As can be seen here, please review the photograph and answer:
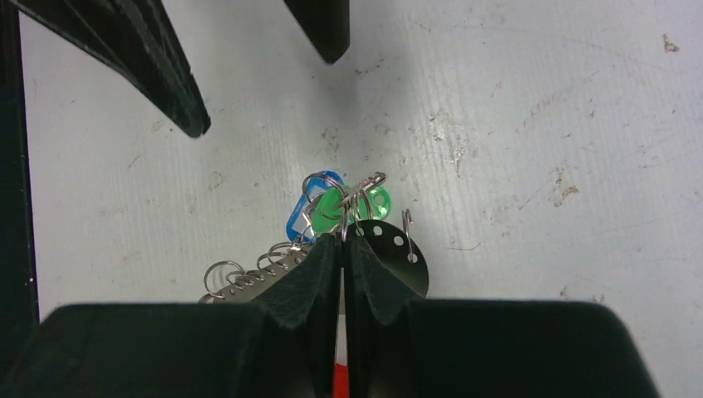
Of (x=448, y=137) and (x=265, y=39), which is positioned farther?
(x=265, y=39)

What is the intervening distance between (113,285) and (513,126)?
274 millimetres

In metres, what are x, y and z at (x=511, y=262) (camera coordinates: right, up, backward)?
(0.090, -0.035, -0.198)

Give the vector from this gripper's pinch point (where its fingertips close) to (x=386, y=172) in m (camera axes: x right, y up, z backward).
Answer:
(0.025, 0.033, -0.065)

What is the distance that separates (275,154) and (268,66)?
2.30 inches

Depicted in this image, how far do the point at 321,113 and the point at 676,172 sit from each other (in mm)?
197

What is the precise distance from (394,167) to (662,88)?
150 millimetres

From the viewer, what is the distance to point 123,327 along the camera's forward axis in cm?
3.1

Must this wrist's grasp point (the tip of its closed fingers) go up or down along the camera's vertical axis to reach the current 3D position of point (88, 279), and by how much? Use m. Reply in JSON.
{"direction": "down", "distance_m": 0.038}

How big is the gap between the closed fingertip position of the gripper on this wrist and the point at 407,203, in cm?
7.4

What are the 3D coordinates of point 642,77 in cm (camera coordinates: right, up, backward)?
(16.0, 6.6, -19.4)

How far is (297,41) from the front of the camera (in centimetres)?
23.1

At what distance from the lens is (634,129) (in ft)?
0.63

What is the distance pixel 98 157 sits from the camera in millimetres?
251

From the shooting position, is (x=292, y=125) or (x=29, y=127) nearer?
(x=292, y=125)

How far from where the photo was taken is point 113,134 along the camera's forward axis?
25.0cm

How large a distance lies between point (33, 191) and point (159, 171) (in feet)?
0.34

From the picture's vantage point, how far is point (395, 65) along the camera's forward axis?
0.22 m

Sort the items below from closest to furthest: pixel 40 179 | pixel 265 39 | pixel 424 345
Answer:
1. pixel 424 345
2. pixel 265 39
3. pixel 40 179

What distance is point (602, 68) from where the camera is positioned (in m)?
0.20

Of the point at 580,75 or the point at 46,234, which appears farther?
the point at 46,234

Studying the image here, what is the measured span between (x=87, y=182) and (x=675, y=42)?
1.223 feet

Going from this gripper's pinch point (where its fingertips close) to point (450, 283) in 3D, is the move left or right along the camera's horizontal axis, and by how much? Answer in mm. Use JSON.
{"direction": "right", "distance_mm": 60}

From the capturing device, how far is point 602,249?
0.626 ft

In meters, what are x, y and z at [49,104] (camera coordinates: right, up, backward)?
(-0.221, 0.069, -0.262)

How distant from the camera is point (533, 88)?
203 millimetres

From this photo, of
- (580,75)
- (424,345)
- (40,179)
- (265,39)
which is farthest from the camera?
(40,179)
